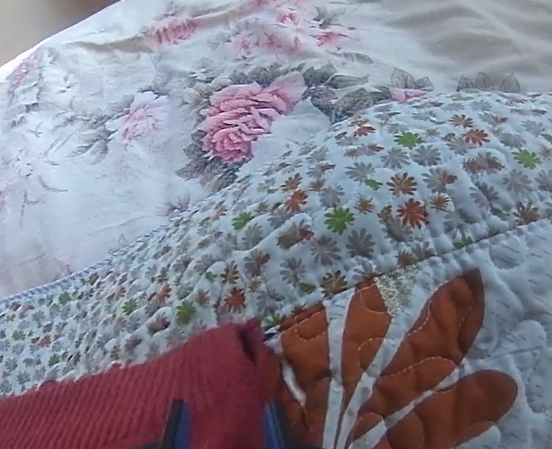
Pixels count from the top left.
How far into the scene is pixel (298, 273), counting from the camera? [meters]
Maybe 0.220 m.
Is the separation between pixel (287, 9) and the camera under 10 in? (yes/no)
no
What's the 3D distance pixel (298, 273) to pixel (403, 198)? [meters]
Just about 0.065 m.
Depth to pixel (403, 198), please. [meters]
That's 0.211 m.
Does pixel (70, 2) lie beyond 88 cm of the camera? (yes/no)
yes
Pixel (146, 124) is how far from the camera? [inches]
Depth: 25.2 in.
